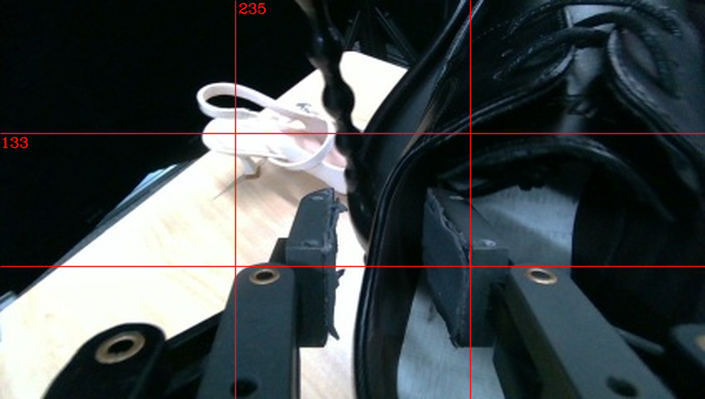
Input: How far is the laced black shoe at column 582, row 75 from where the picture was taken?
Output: Somewhere near 8.6 centimeters.
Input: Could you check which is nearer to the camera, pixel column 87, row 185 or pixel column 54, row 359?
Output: Pixel column 54, row 359 is closest.
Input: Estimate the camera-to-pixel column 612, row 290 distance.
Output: Looks like 9.4 centimeters.
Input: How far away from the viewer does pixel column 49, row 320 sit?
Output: The camera is 33.8 centimeters from pixel column 49, row 320.
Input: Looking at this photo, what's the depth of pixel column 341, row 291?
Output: I'd say 30.3 centimeters.
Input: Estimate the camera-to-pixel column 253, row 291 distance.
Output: About 6.6 centimeters from the camera.
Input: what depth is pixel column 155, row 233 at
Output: 37.9 centimeters or so.
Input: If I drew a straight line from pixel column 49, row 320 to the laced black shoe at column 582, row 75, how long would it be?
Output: That's roughly 44.7 centimeters.
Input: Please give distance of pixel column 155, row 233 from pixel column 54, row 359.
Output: Around 13.4 centimeters.
